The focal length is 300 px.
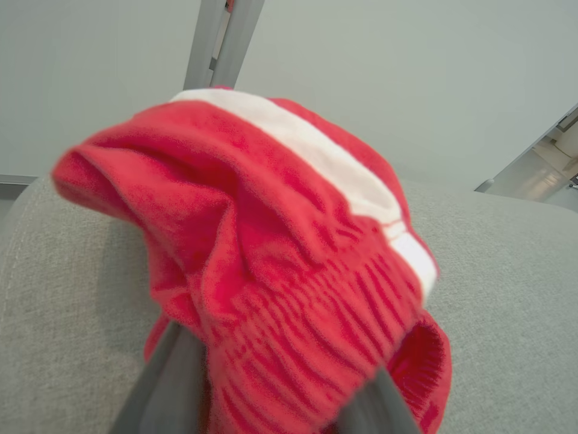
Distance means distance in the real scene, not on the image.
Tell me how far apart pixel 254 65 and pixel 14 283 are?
0.42 metres

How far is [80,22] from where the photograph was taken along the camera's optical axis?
324 millimetres

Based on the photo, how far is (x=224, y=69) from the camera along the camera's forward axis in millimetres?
440

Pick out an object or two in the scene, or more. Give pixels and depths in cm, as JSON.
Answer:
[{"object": "seat", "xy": [530, 272], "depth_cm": 31.6}]

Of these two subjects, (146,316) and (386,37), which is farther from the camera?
(386,37)

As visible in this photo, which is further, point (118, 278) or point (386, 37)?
point (386, 37)

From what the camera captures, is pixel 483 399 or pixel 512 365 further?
pixel 512 365

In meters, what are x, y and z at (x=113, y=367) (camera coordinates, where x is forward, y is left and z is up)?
(0.120, 0.076, -0.066)

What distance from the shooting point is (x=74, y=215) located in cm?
16.9

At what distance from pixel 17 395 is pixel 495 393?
251mm

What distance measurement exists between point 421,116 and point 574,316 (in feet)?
1.56

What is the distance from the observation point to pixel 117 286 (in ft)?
0.47

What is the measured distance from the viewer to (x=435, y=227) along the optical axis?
29.3cm

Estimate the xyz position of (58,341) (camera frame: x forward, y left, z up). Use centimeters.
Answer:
(12.1, 10.5, -5.7)

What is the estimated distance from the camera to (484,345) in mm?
211

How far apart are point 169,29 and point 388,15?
0.33 meters

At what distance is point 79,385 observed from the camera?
0.11 m

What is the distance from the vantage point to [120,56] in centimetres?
36.9
